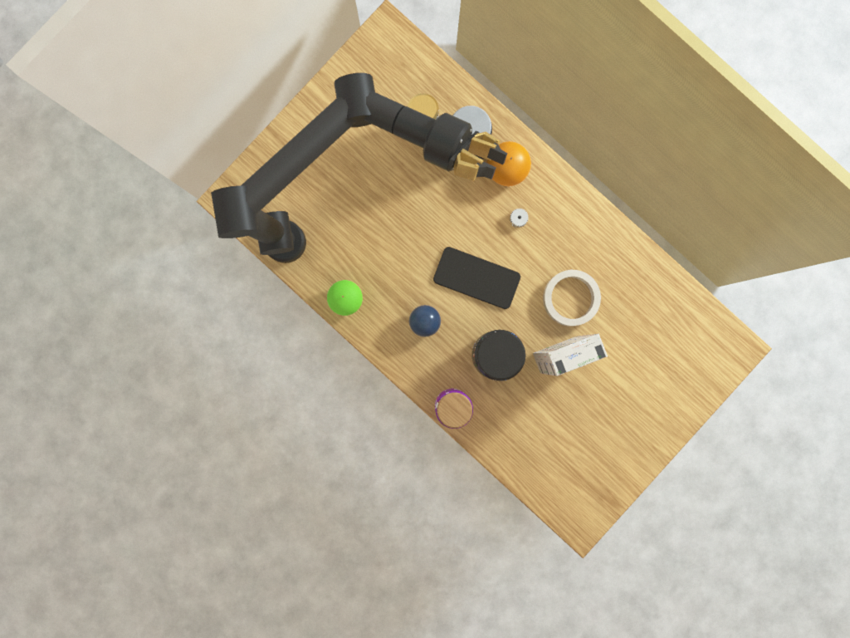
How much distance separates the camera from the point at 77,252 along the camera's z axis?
2.247 m

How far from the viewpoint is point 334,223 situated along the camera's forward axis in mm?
1496

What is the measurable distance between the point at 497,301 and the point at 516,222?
0.146 meters

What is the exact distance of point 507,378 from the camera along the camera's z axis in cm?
140.1

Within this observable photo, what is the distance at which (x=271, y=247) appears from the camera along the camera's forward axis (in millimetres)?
1348

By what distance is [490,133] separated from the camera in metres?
1.375

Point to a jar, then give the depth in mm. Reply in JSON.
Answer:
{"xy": [499, 355], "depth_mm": 1385}

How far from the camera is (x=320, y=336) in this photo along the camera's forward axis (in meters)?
2.239

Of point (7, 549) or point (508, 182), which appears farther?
point (7, 549)

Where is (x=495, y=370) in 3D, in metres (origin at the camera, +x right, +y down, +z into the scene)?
(0.119, 0.087, 1.384)

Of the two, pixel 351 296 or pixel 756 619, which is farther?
pixel 756 619

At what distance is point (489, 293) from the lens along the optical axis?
1.483 meters

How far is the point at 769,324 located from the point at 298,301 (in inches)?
50.24

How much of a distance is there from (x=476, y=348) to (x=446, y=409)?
0.384 feet

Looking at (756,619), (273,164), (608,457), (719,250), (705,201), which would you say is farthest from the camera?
(756,619)

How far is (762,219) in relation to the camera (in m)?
1.699

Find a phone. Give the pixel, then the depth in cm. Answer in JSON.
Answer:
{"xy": [476, 277], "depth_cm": 148.4}

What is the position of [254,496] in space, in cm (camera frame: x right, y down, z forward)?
(-45.8, 47.5, 222.0)

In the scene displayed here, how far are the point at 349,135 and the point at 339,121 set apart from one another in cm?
33.3
